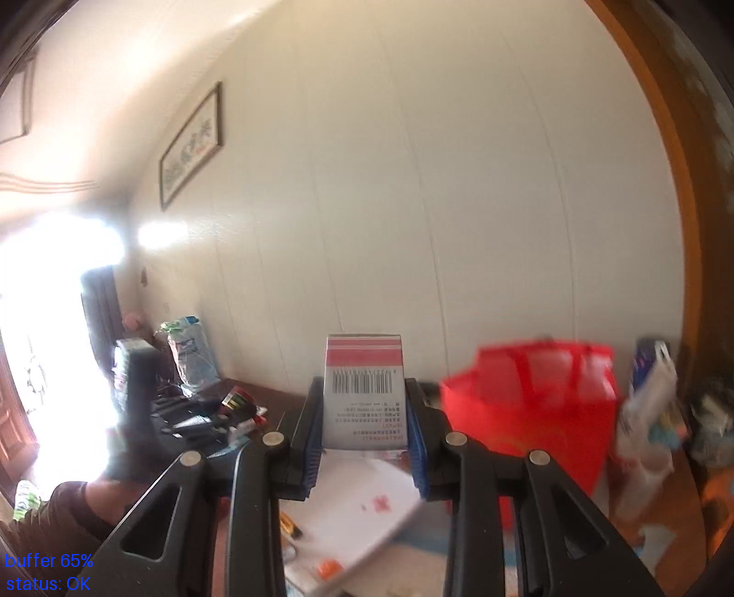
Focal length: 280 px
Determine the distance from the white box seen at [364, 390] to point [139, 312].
The white box seen at [364, 390] and point [139, 312] sit about 385.4 cm from each other.
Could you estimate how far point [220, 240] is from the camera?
Measured from the camera, point [220, 240] is 134.8 cm away.
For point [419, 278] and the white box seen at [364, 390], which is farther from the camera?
Between point [419, 278] and the white box seen at [364, 390], the object deeper in the scene is point [419, 278].
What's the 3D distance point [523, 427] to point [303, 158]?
Taking depth into account, point [523, 427] and point [303, 158] are 105.3 cm apart.
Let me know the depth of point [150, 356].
The z-distance from the camera to point [150, 356] is 17.0 cm.
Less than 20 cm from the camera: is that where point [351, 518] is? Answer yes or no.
No.
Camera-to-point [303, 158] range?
Point [303, 158] is at a depth of 93.5 cm.
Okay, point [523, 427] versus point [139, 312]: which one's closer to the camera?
In the comparison between point [523, 427] and point [139, 312], the closer to the camera is point [523, 427].
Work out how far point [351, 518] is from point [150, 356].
The distance from point [351, 518] to point [150, 356] is 46.7 cm.
